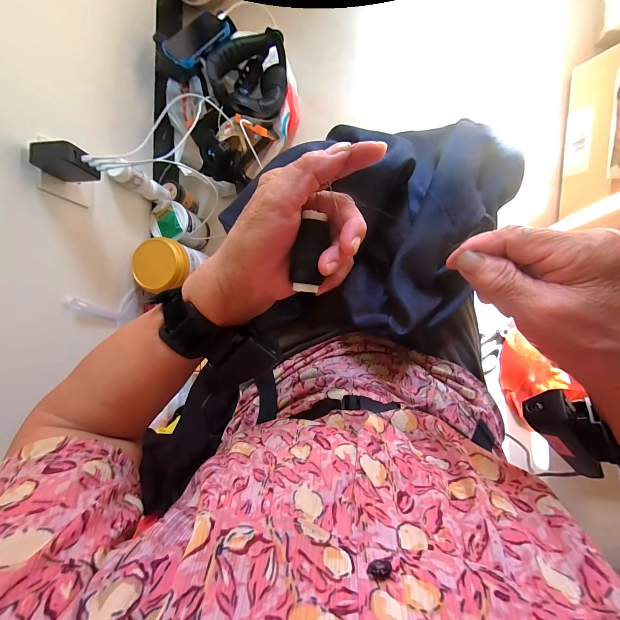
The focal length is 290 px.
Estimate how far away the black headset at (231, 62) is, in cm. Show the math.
Endpoints: (267, 28), (267, 120)
True size ≈ 21.1 cm
Apparent size = 120 - 28 = 92 px
Distance = focal length * true size / apparent size = 290 * 21.1 / 92 = 66.5 cm
